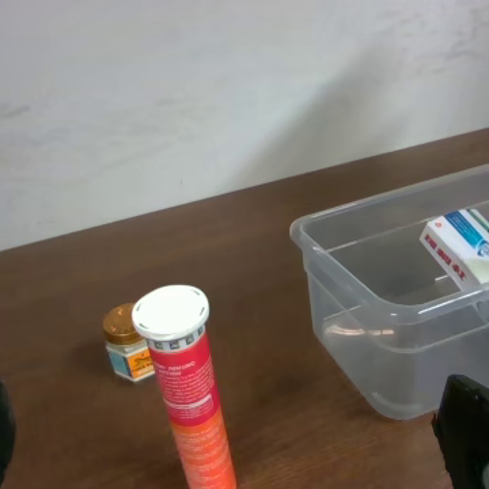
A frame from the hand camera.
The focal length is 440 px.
Prompt: Does the small gold-lidded jar at 127,345 fall short of being as close to the camera as the white cap at 169,313? Format: JSON
Response: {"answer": "yes"}

Prompt: Tapping the white cap at 169,313 on its left edge sends it which way, toward the centre or away from the centre of the image? Format: JSON
Response: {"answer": "toward the centre"}

Prompt: If I flick the container at 405,333 sideways toward whichever left-or-right border of the image is farthest, does it go right or left? Format: JSON
Response: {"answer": "left"}

Prompt: Suppose the small gold-lidded jar at 127,345 were placed in the white cap at 169,313's spot. Would it appear smaller in the camera image than it does now? Format: JSON
Response: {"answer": "no"}

Prompt: Placing a thin print of this photo face up on a lightbox and looking down, which side would the container at 405,333 appear on: right or left? Format: JSON
Response: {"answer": "right"}

Prompt: To keep the white cap at 169,313 in view, which half of the photo should you cover, the left or right? Format: JSON
Response: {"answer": "right"}

